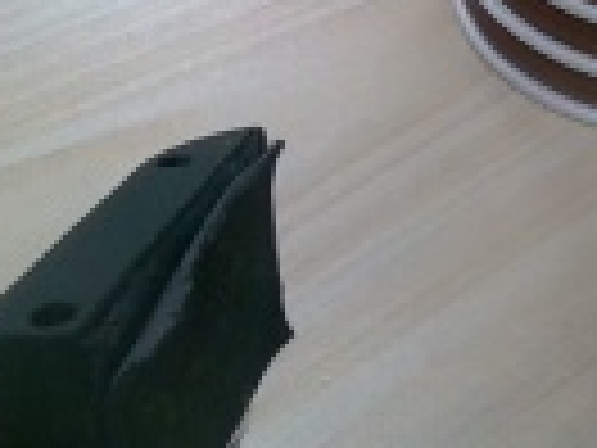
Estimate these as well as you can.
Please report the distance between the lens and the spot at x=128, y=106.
0.214 meters.

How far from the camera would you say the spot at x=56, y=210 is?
0.200 meters.

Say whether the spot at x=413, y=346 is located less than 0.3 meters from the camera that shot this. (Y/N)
Y.

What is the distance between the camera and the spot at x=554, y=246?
0.188 meters.

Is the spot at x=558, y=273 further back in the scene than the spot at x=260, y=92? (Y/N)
N.

